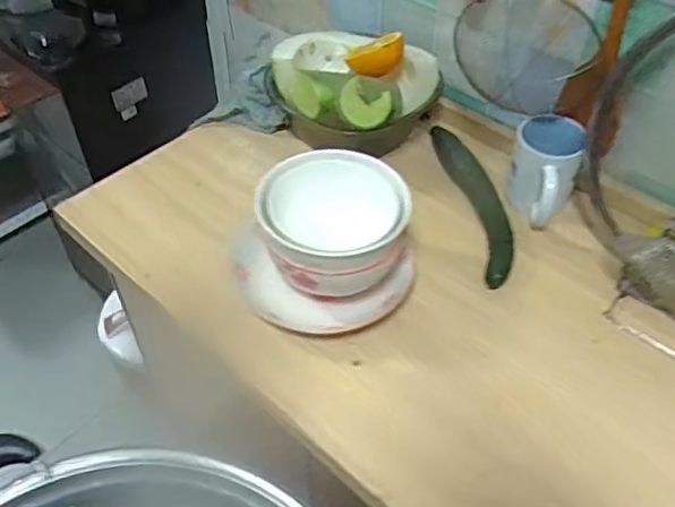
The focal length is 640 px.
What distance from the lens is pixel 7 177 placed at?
1.707 metres

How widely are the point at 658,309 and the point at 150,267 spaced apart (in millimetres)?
560

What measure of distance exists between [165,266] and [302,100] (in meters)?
0.268

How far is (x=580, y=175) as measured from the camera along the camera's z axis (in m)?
0.735

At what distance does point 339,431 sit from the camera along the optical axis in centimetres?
60.5

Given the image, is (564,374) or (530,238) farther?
(530,238)

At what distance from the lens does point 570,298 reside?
69.4cm

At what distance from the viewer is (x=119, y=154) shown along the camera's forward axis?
119.2 cm

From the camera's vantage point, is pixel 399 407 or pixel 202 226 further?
pixel 202 226

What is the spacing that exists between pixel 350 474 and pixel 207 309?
0.232 meters

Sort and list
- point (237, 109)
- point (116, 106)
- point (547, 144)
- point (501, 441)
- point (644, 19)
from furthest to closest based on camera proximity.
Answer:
1. point (116, 106)
2. point (237, 109)
3. point (547, 144)
4. point (644, 19)
5. point (501, 441)

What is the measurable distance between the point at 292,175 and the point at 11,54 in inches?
34.28

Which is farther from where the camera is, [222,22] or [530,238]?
[222,22]

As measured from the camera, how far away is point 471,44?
2.487 feet

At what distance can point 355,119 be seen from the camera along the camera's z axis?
769mm

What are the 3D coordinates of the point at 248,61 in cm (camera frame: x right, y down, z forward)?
(-16.5, -35.6, 117.9)

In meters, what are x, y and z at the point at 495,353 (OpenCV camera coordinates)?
(0.161, 0.102, 0.649)

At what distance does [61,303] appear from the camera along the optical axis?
62.89 inches

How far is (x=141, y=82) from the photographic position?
118.7cm

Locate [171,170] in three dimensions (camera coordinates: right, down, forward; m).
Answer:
(-0.220, -0.110, 0.842)

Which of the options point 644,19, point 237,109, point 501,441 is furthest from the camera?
point 237,109

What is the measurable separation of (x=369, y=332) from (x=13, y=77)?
1.006 meters

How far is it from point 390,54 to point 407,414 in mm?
443
